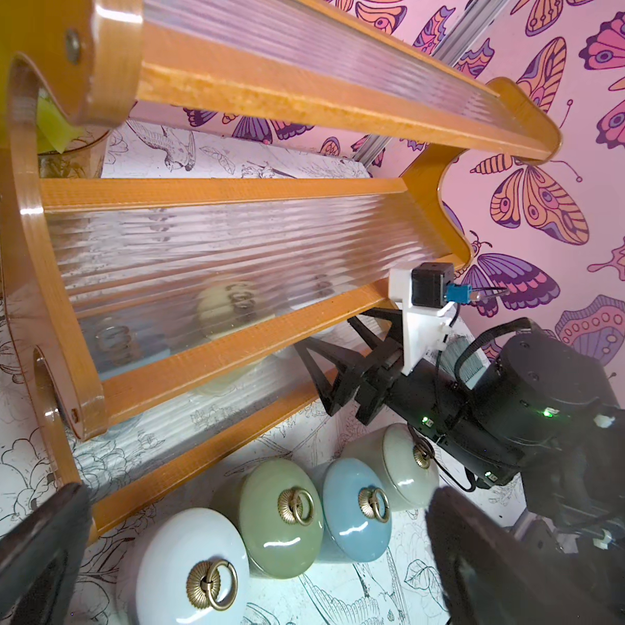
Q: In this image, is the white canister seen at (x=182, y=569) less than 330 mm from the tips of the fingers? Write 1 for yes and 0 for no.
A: 1
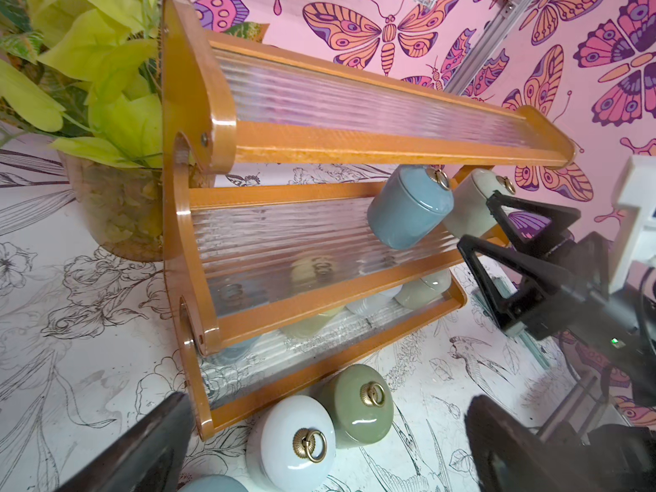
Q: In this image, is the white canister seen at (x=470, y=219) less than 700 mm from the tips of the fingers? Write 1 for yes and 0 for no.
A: 1
